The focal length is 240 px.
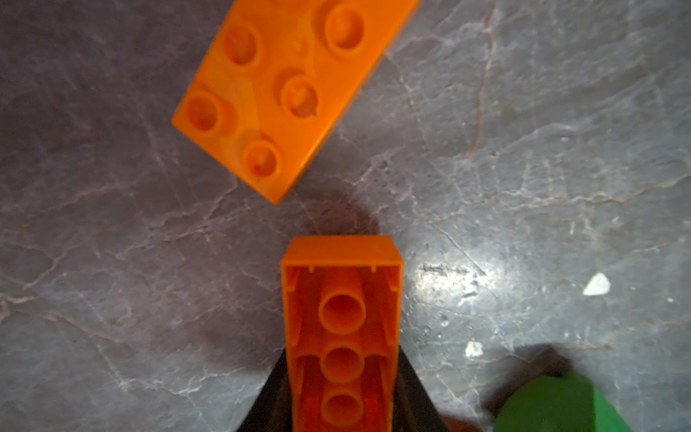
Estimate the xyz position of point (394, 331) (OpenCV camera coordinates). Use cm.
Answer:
(1.4, 3.1, 7.0)

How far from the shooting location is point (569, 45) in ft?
0.235

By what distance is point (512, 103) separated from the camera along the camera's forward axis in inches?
2.98

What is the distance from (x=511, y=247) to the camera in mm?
87

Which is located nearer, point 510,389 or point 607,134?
point 607,134

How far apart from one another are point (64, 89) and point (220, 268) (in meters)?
0.071

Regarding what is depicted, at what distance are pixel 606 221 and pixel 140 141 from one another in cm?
15.7

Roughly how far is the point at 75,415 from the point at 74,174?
0.103 meters

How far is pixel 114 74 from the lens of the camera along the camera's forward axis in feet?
0.243

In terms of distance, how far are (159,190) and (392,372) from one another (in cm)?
9.4

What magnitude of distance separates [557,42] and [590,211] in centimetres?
5.1

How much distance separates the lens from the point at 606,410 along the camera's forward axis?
8.6cm

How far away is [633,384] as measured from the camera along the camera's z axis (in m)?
0.101

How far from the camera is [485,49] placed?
7.2cm

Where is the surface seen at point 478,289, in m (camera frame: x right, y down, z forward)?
(0.049, 0.025, 0.091)

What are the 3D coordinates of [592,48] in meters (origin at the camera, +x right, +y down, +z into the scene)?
(0.071, -0.045, 0.072)

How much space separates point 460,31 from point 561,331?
0.106m

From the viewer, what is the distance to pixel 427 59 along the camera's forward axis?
0.073m

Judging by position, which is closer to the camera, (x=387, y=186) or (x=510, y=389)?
(x=387, y=186)

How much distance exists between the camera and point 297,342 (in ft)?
0.240
